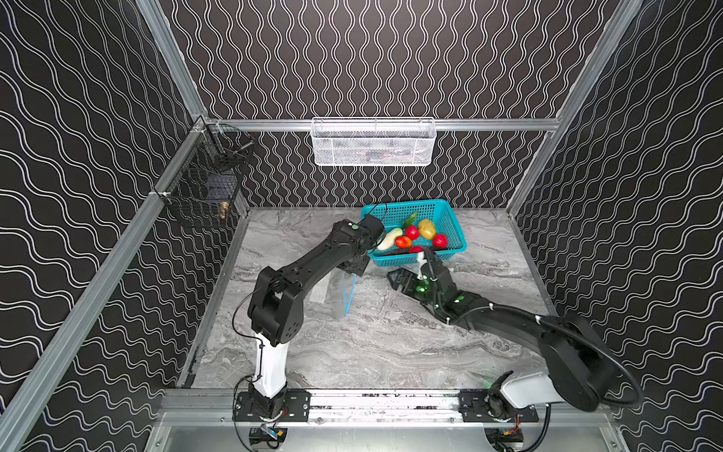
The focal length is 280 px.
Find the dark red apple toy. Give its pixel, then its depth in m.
(412, 232), 1.078 m
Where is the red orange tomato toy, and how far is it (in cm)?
(401, 242), 104.5 cm
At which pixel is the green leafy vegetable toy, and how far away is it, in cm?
(409, 222), 111.6 cm
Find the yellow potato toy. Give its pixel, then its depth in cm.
(426, 228), 110.3 cm
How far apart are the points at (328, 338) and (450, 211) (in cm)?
64.0
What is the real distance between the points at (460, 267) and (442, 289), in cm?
41.4
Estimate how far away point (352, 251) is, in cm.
63.0
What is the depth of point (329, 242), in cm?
60.8
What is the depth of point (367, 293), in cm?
97.9
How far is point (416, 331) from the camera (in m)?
0.89
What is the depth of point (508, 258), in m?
1.05
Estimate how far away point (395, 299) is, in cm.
96.6
